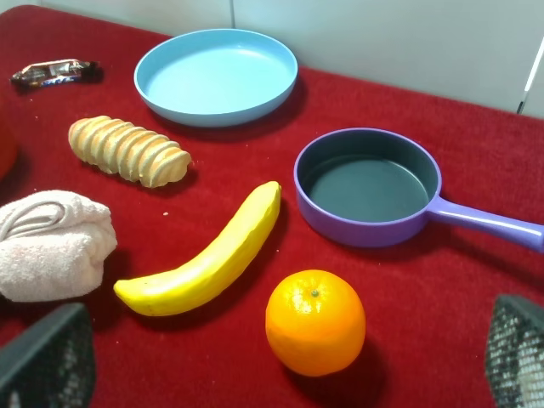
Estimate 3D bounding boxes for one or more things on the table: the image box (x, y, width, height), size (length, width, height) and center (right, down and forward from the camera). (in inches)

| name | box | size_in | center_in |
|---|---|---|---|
| orange fruit | [265, 269, 101, 108] | [2.7, 2.5, 2.8] | [1.3, 3.9, 15.4] |
| yellow banana | [114, 181, 167, 135] | [7.0, 2.3, 1.4] | [-1.8, 1.9, 18.5] |

